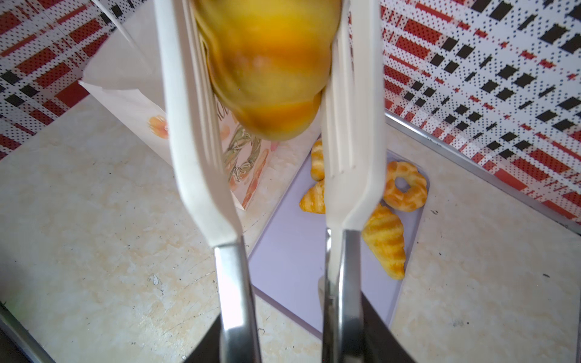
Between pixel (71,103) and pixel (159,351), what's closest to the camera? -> pixel (159,351)
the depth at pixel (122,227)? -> ~0.386 m
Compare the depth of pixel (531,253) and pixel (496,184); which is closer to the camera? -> pixel (531,253)
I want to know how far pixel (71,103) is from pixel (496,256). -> ~1.047 m
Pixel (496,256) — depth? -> ~0.413 m
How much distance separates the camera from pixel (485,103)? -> ~0.423 m
